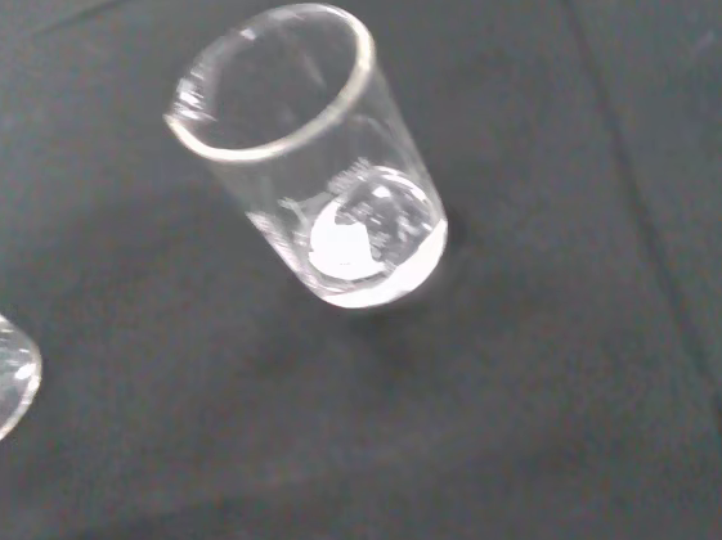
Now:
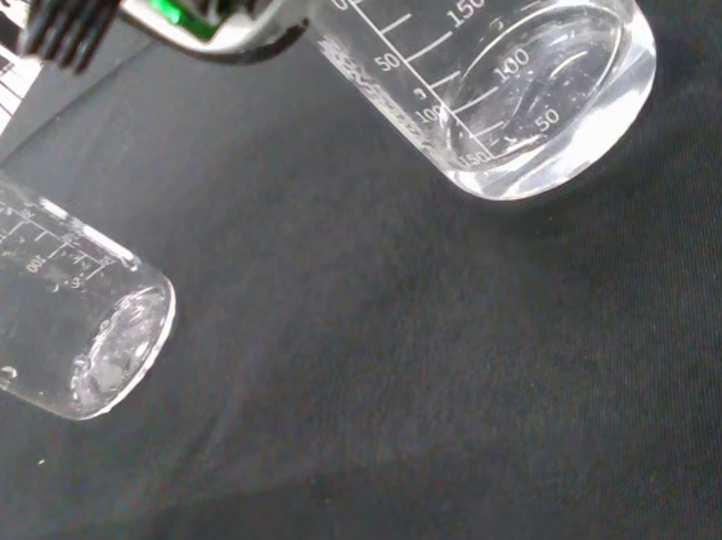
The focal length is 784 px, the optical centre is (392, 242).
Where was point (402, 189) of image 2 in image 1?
[260, 284]
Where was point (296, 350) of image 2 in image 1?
[182, 405]
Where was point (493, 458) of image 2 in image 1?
[356, 481]
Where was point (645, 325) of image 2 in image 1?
[444, 400]
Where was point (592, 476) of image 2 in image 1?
[419, 489]
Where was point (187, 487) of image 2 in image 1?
[93, 514]
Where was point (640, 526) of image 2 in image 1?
[448, 515]
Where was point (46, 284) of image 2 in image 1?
out of view
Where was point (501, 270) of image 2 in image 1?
[348, 357]
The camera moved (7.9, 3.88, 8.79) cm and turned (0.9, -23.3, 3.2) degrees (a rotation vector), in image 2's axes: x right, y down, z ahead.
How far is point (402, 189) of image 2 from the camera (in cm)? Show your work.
Same point in image 1: (260, 284)
Lens distortion: small
Without the rotation = (260, 284) rotated by (-0.9, 23.3, -3.2) degrees = (587, 296)
Disparity in x = 587 − 402 = 185 px
Pixels from centre = 587 − 392 = 195 px
Depth = (focal length × move right − pixels from centre × move ahead) / disparity = (784 × 7.9 − 195 × 8.79) / 185 = (6193.6 − 1714.05) / 185 = 4479.55 / 185 = 24.2 cm
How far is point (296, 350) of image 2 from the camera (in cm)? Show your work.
Same point in image 1: (182, 405)
Lens distortion: small
Without the rotation = (182, 405) rotated by (-0.9, 23.3, -3.2) degrees = (516, 417)
Disparity in x = 516 − 296 = 220 px
Pixels from centre = 516 − 392 = 124 px
Depth = (focal length × move right − pixels from centre × move ahead) / disparity = (784 × 7.9 − 124 × 8.79) / 220 = (6193.6 − 1089.96) / 220 = 5103.64 / 220 = 23.2 cm
